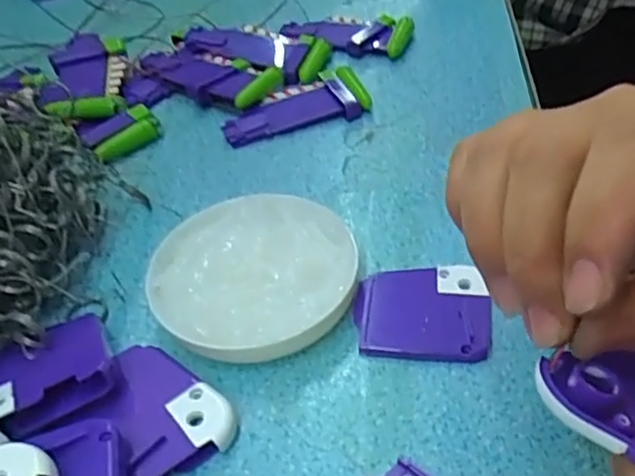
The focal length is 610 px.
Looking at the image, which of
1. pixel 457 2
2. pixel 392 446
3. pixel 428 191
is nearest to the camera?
pixel 392 446

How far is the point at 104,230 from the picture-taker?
342mm

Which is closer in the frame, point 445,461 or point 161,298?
point 445,461

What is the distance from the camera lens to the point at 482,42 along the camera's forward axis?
0.435 meters

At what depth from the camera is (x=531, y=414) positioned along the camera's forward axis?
0.760 feet

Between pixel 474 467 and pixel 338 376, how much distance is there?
0.227 ft

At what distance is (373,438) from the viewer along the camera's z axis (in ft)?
0.770

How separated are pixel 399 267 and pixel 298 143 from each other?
11.9 centimetres

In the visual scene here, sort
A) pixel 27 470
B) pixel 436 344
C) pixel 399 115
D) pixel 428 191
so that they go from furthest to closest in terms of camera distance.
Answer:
pixel 399 115 → pixel 428 191 → pixel 436 344 → pixel 27 470

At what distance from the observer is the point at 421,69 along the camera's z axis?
421 millimetres

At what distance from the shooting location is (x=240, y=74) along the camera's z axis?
417 millimetres

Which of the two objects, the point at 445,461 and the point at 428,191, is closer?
the point at 445,461

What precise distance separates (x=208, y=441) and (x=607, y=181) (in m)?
0.174

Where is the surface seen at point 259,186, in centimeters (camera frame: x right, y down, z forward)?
(-2.9, -2.7, 35.4)

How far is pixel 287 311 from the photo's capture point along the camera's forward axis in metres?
0.265

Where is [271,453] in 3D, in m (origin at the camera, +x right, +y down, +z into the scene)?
(-0.017, 0.085, 0.238)

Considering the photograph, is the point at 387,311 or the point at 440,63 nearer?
the point at 387,311

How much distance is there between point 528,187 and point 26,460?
177 mm

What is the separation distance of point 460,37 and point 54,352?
1.089 feet

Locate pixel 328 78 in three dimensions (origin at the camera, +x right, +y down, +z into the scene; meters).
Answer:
(0.010, -0.100, 0.410)

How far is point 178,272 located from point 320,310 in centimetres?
6.8

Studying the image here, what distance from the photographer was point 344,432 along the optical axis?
0.784ft

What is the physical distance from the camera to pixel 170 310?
0.896 feet
